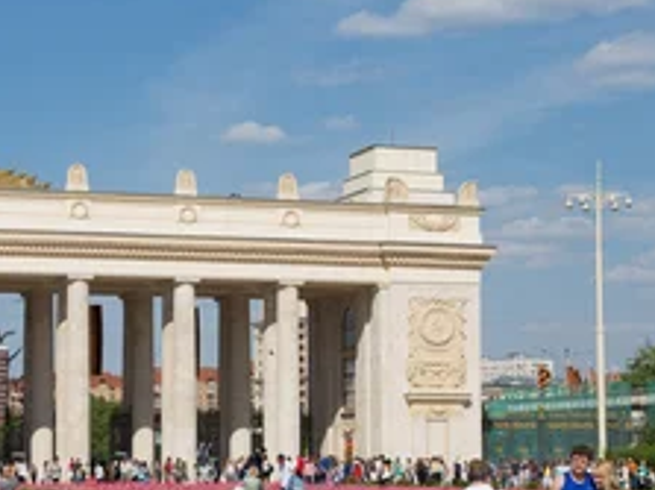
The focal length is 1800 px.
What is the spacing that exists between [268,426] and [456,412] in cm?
815

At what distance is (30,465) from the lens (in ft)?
241

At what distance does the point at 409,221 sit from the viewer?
3125 inches

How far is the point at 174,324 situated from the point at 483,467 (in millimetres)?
61532

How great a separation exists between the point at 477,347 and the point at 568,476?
6299cm

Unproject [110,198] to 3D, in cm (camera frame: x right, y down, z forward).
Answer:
(-903, -197, 7474)

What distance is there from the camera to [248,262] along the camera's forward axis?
249 ft

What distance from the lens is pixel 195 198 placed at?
250ft

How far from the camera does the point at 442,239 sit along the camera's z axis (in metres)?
79.4

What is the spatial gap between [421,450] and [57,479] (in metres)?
17.4

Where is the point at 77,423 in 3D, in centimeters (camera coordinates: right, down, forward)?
(-1039, 747, 7457)

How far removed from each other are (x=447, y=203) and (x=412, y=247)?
126 inches

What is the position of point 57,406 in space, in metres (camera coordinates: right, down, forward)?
(-11.38, 6.81, 75.39)

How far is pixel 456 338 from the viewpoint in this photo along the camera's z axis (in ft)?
260

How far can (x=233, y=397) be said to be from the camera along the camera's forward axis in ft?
260

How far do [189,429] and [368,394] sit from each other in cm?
810

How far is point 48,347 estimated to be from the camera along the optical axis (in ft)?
254

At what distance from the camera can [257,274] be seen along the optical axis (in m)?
76.0
